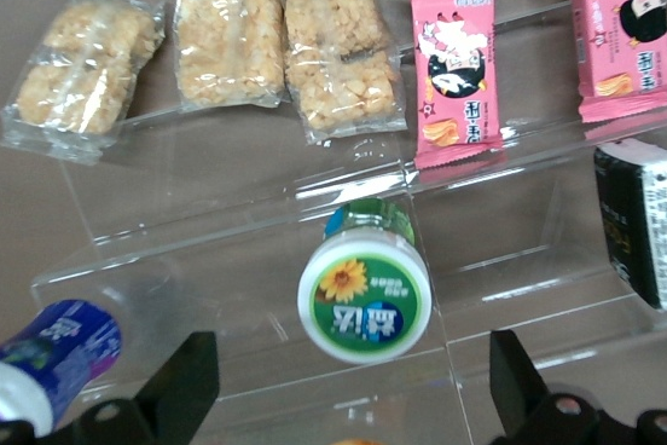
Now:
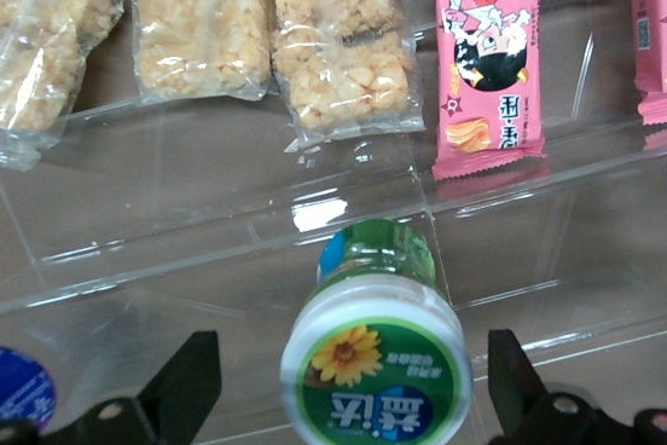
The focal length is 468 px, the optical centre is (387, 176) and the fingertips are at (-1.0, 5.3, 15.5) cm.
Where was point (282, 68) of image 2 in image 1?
[293, 81]
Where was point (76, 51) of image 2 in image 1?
[129, 70]
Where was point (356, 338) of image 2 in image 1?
[349, 268]
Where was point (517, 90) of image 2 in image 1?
[478, 96]
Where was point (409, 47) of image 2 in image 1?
[394, 63]
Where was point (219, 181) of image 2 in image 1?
[242, 174]
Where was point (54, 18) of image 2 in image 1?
[113, 44]
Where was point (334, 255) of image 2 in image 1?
[335, 223]
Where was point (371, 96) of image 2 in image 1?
[364, 102]
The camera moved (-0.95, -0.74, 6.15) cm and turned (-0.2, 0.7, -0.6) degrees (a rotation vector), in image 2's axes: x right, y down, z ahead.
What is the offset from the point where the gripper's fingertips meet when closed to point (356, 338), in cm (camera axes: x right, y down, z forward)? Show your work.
Same point in image 1: (349, 268)
Lens distortion: small
Without the rotation = (349, 268) rotated by (0.2, -0.7, 0.6) degrees = (342, 266)
Shift in y = 266 - 338 = -72 px
Pixels from centre = 266 - 176 = 90 px
Depth = (focal length × move down - pixels from centre × move ahead) / shift = (468 × (-0.74) - 90 × 6.15) / (-72) = (-346.32 - 553.5) / (-72) = -899.82 / (-72) = 12.5 cm
Right of the camera = (x - centre x) × depth / focal length = (356 - 387) × 12.5 / 468 = -0.8 cm
Down from the camera = (y - centre y) × depth / focal length = (338 - 176) × 12.5 / 468 = 4.3 cm
From the fingertips = (right, down, depth) - fingertips = (-0.8, 4.3, 12.5) - (-1.0, 5.3, 15.5) = (0.2, -1.0, -3.0) cm
Between the fingers? maybe
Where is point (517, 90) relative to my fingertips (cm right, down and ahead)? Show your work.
Same point in image 1: (478, 96)
Lens distortion: small
Without the rotation = (478, 96) rotated by (0.2, -0.7, 0.6) degrees = (473, 95)
Shift in x = 473 - 517 = -44 px
Pixels from centre = 473 - 387 = 86 px
Depth = (focal length × move right - pixels from centre × move ahead) / shift = (468 × (-0.95) - 86 × 6.15) / (-44) = (-444.6 - 528.9) / (-44) = -973.5 / (-44) = 22.1 cm
Right of the camera = (x - centre x) × depth / focal length = (517 - 387) × 22.1 / 468 = 6.1 cm
Down from the camera = (y - centre y) × depth / focal length = (90 - 176) × 22.1 / 468 = -4.1 cm
From the fingertips = (right, down, depth) - fingertips = (6.1, -4.1, 22.1) - (-1.0, 5.3, 15.5) = (7.1, -9.4, 6.6) cm
Between the fingers? no
